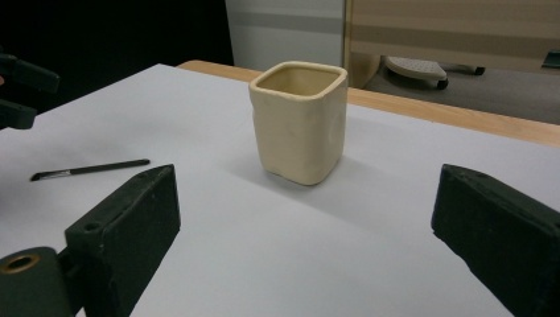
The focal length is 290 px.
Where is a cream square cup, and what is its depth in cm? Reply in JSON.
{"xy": [297, 107], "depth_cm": 24.8}
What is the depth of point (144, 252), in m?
0.073
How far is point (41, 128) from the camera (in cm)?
46.9
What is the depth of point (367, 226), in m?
0.265
